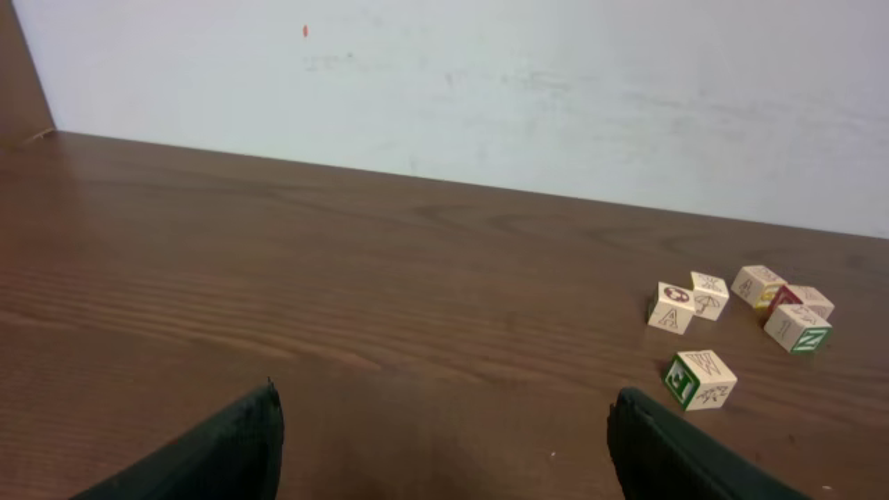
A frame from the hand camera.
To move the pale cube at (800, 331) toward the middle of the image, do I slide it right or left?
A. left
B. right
A
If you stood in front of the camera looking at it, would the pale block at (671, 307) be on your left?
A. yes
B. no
A
